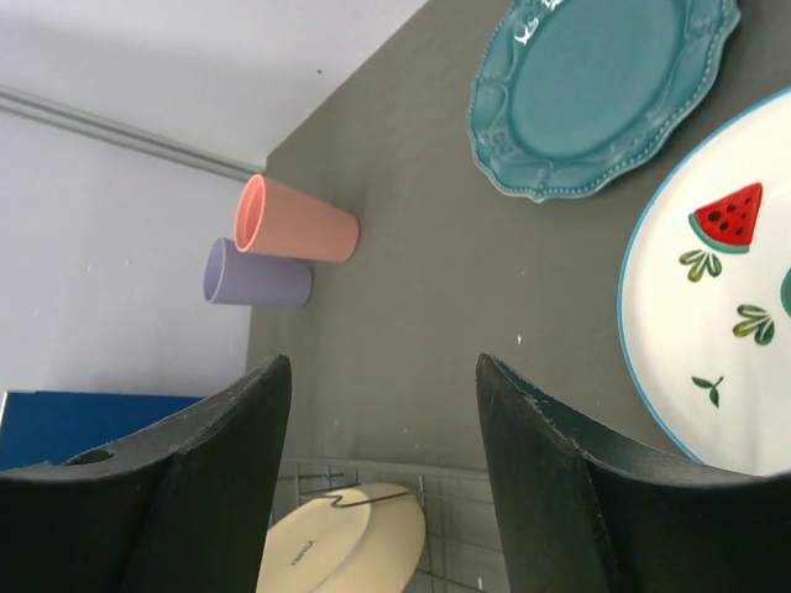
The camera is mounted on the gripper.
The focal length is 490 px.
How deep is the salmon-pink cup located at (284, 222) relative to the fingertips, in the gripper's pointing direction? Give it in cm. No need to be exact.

32 centimeters.

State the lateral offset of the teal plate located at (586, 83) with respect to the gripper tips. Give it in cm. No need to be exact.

Right by 14 centimeters.

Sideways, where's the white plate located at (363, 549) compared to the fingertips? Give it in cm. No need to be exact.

Left by 2 centimeters.

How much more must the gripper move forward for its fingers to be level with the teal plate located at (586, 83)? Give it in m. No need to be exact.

0.26 meters.

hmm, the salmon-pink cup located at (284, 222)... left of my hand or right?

Left.

